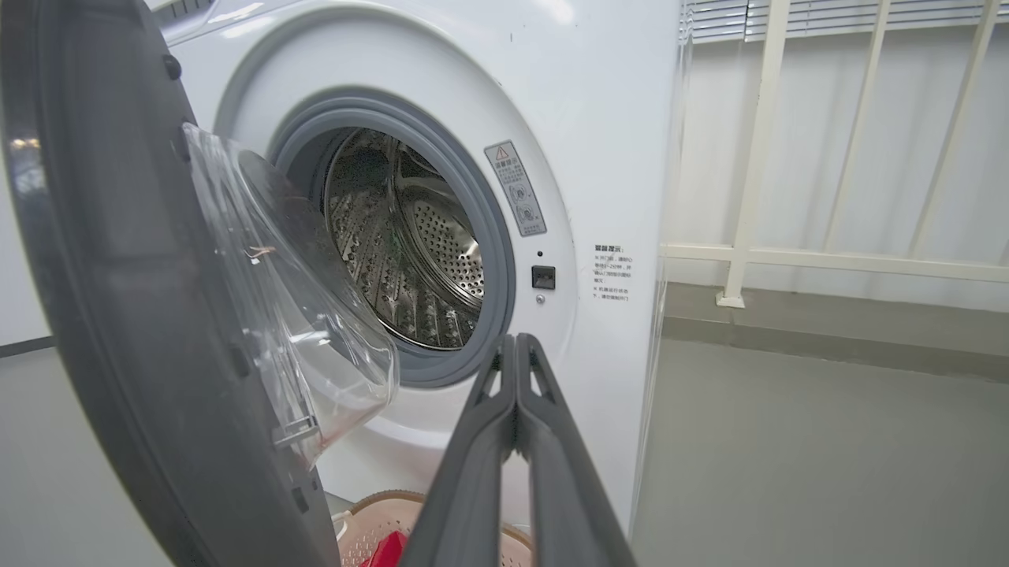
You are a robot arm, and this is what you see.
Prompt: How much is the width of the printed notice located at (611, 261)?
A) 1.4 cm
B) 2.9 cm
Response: B

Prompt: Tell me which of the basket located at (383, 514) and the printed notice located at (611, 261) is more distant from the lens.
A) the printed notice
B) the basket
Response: B

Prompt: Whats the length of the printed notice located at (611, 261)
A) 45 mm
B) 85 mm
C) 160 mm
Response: A

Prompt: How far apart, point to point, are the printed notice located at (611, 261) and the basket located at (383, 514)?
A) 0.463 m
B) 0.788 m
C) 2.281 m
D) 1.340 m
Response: A

